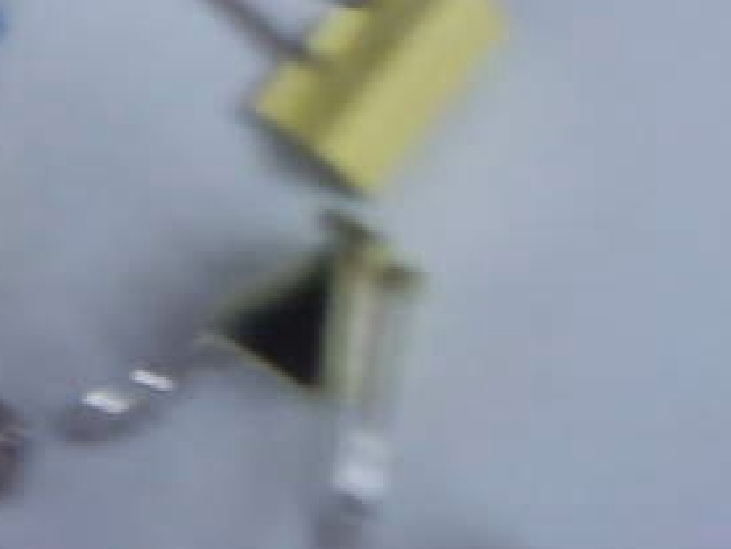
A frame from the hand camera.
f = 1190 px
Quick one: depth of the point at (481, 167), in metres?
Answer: 0.133 meters.
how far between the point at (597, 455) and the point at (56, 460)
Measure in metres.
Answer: 0.058 meters.
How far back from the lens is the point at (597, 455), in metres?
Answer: 0.125 meters.
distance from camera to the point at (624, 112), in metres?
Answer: 0.131 meters.
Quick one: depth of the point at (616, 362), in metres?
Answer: 0.126 meters.
